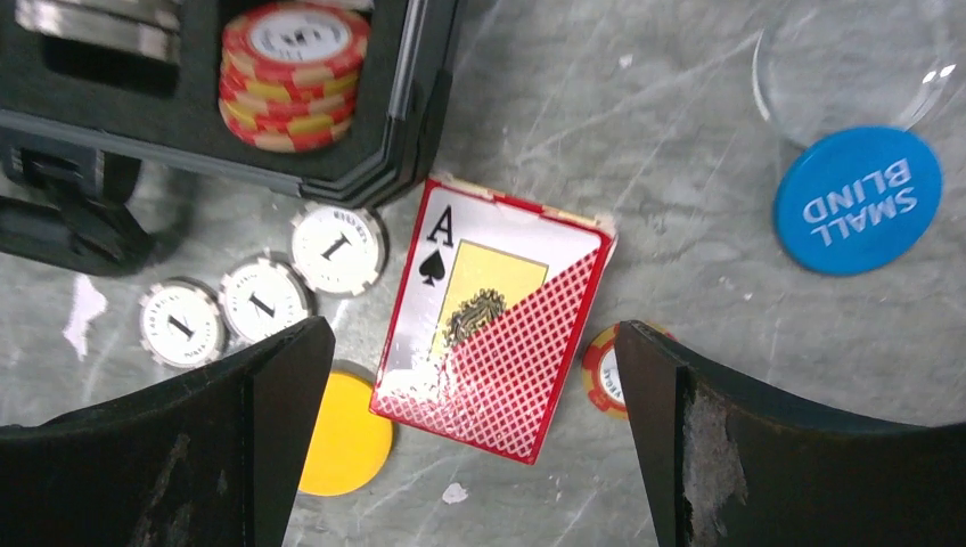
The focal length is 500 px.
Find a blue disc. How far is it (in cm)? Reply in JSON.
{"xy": [860, 190], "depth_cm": 16.1}
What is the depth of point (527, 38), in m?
0.174
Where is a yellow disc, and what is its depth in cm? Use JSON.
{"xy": [350, 445], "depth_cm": 19.9}
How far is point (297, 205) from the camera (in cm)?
19.3
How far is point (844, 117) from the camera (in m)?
0.166
